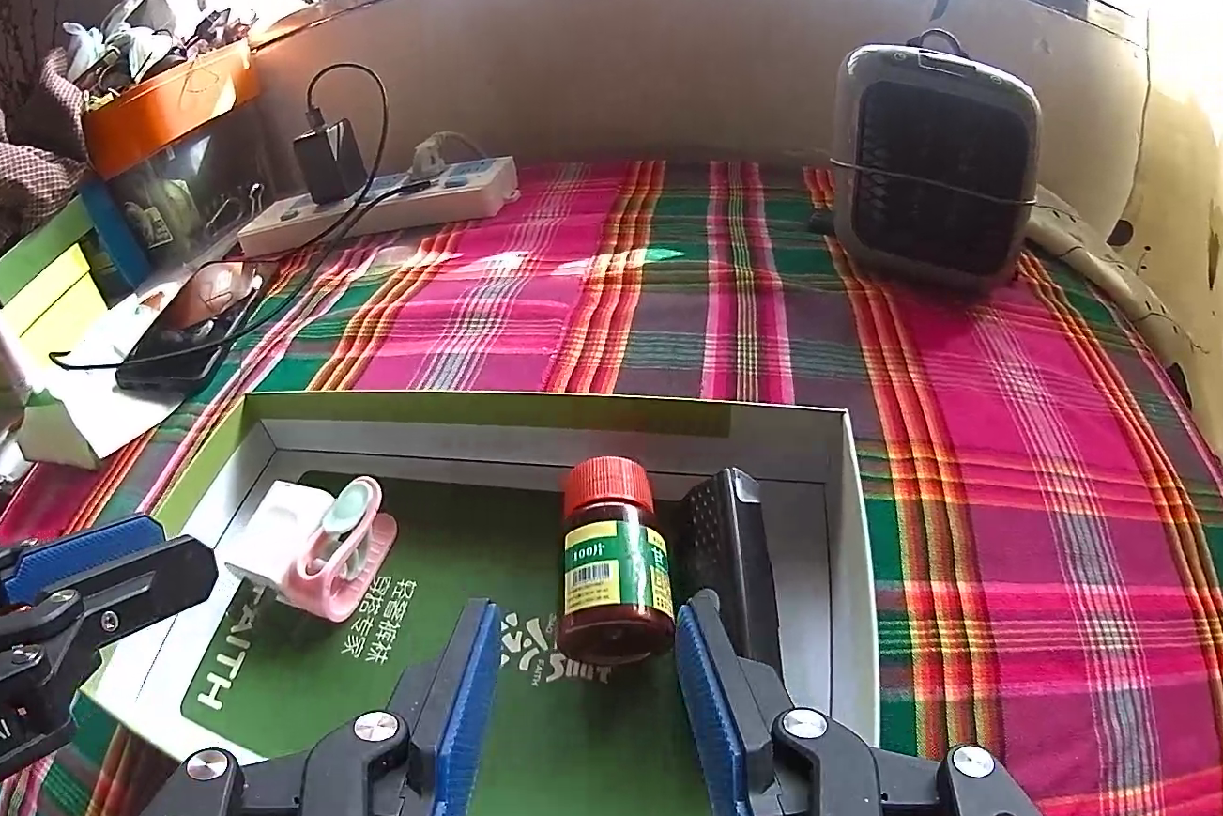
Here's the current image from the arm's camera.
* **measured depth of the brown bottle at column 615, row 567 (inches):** 5.8
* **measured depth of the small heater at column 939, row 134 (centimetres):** 21.6
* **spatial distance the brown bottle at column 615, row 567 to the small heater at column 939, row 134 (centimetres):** 27.0
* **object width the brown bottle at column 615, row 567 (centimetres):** 2.8
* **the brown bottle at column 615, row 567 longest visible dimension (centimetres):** 6.0
